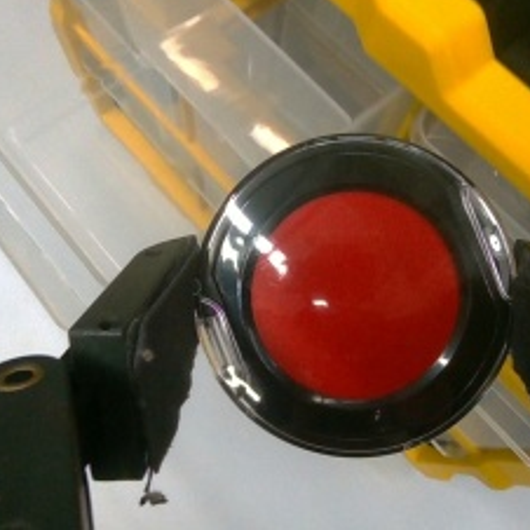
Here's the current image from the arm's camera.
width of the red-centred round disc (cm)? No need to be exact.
3
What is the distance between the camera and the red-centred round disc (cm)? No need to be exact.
8
